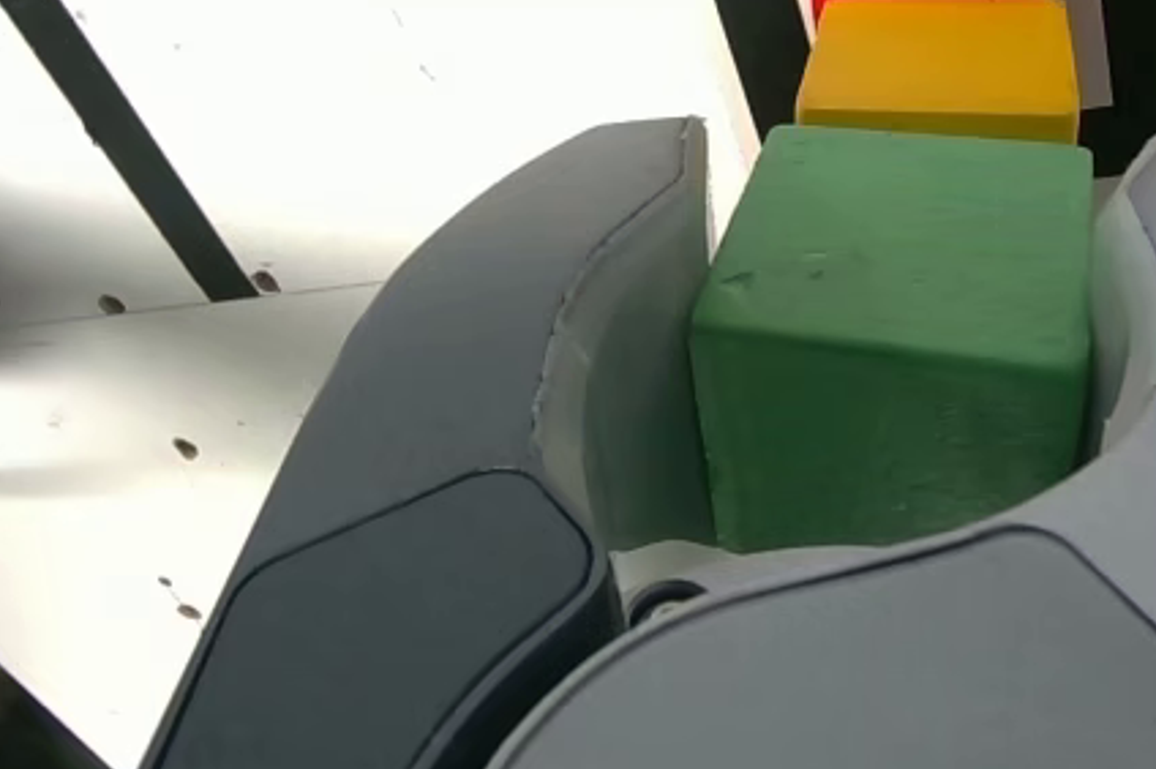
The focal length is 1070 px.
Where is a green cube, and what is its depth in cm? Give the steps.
Pixel: (890, 314)
Opposite edges: (691, 339), (1089, 339)
Apparent size = 1089 − 691 = 398 px
Actual size ≈ 3.8 cm
Distance = focal length × actual size / apparent size = 1070 × 3.8 / 398 = 10.2 cm
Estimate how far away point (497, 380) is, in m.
0.082
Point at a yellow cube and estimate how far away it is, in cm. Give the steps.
Pixel: (901, 64)
Opposite edges: (814, 53), (1075, 72)
Apparent size = √((1075 − 814)² + (72 − 53)²) = 262 px
Actual size ≈ 3.9 cm
Distance = focal length × actual size / apparent size = 1070 × 3.9 / 262 = 15.9 cm
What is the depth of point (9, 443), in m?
0.407
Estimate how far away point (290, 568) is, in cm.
7.0
